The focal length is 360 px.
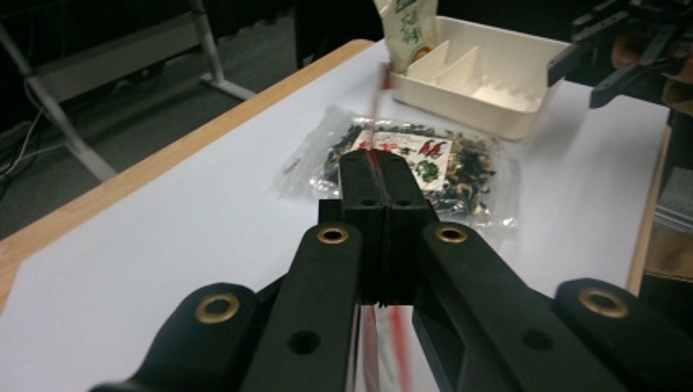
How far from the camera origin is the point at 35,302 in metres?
0.332

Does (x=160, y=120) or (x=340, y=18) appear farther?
(x=160, y=120)

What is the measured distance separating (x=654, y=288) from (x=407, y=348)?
0.288 m

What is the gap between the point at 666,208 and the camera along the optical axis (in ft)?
4.075

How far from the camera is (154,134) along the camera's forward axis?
168.0 cm

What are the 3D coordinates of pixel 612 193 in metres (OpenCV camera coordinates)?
(0.313, -0.003, 0.414)

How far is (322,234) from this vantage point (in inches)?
3.13

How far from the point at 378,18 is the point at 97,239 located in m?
1.458

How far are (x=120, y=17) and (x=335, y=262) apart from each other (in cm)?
228.1

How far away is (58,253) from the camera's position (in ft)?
1.222

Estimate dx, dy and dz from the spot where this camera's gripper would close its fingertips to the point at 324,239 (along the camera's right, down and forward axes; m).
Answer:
(-0.010, 0.014, -0.029)

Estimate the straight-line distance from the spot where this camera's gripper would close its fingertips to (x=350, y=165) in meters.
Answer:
0.009

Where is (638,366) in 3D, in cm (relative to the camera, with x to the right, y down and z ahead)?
(4.0, 2.3, 4.8)

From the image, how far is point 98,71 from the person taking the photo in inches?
59.89

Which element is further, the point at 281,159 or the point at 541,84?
the point at 541,84

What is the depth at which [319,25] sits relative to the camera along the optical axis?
1605 millimetres

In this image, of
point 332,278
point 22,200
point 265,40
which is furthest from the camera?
point 265,40

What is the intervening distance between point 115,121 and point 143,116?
13.1 cm

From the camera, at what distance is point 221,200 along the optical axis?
424mm

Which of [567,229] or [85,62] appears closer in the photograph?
[567,229]

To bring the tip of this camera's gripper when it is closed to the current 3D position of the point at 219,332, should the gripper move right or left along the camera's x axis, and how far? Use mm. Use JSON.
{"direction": "left", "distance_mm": 24}

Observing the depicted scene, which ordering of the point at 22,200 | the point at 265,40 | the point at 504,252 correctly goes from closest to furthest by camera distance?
the point at 504,252, the point at 22,200, the point at 265,40

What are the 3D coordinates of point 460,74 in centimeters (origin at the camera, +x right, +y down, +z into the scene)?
(17.5, -18.9, 54.6)

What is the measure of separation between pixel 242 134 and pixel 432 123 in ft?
0.910

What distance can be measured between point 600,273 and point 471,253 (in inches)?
13.92

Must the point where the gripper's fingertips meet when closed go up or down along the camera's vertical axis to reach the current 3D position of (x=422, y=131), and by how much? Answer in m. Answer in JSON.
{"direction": "up", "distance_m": 0.084}

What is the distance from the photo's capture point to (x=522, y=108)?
1.778 feet
